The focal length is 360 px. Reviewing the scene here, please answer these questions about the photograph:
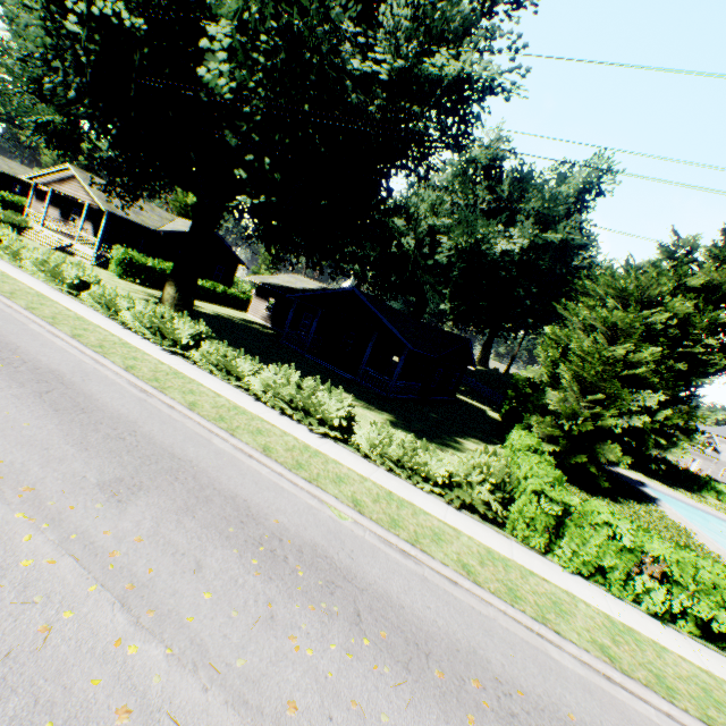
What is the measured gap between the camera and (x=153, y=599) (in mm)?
4395

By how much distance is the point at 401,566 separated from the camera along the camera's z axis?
6938 millimetres

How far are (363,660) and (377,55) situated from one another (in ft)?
56.0

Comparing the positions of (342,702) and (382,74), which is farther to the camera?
(382,74)

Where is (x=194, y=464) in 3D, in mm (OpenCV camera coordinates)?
(-3502, 2111, 7547)

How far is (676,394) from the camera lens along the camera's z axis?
34844 mm

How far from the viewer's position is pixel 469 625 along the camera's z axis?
6.10 m

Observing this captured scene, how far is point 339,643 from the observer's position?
4.80 meters

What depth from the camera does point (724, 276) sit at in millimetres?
33625

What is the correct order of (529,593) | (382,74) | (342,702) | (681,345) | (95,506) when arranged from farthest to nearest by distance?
(681,345) → (382,74) → (529,593) → (95,506) → (342,702)

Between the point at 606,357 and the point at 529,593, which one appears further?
the point at 606,357

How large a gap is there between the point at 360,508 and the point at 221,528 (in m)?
3.19

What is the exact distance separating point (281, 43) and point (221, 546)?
14.6 meters

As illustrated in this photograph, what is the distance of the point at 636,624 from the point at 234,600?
8.81 metres

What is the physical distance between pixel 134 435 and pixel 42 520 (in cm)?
299

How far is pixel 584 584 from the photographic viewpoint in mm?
8883

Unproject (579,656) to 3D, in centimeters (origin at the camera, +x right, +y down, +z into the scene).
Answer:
(379, 514, 636)

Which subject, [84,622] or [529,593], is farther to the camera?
[529,593]

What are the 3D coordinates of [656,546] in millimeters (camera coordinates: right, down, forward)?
(7106, 4440, 8797)

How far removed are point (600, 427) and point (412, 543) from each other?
1565 cm

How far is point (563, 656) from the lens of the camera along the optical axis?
6285 millimetres

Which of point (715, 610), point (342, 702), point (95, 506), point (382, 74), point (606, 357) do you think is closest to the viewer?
point (342, 702)

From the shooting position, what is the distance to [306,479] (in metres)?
8.56
